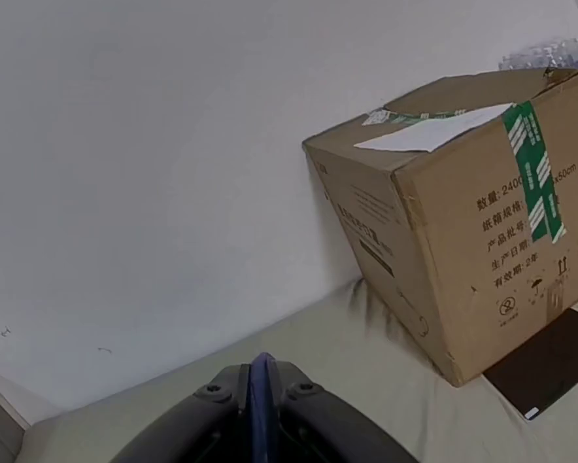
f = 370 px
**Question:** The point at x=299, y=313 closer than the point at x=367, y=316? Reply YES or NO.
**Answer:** NO.

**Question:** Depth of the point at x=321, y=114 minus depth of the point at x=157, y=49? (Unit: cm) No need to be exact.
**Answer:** 16 cm farther.

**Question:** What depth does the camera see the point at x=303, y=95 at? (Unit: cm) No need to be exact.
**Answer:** The point at x=303, y=95 sits about 105 cm away.

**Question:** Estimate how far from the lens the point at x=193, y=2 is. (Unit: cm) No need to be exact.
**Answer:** 90 cm.

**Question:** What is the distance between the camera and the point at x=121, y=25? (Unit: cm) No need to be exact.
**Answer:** That's 87 cm.

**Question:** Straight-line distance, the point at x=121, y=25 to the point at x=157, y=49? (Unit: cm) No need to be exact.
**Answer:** Straight line: 13 cm.

